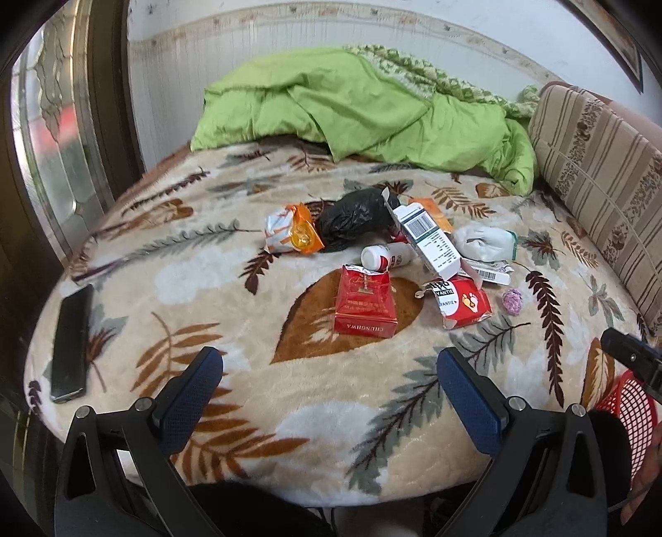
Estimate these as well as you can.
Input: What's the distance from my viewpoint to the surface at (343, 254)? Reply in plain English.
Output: From where the picture was taken, the surface at (343, 254) is about 32.3 cm away.
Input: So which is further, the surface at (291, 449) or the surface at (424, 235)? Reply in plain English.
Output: Comparing the surface at (291, 449) with the surface at (424, 235), the object at greater depth is the surface at (424, 235).
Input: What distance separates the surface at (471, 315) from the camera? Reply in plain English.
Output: The camera is separated from the surface at (471, 315) by 22.8 cm.
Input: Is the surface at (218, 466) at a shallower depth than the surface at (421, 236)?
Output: yes
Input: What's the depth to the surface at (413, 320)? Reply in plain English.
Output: The distance between the lens and the surface at (413, 320) is 24.7 cm.
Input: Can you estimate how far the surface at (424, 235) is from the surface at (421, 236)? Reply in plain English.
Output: The distance of the surface at (421, 236) from the surface at (424, 235) is about 0.4 cm.
